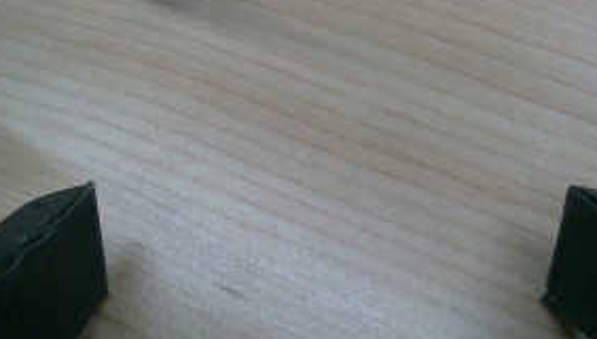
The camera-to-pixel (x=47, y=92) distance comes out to 11.8 cm.
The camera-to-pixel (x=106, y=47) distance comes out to 12.4 cm.
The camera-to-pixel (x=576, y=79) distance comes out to 12.2 cm.
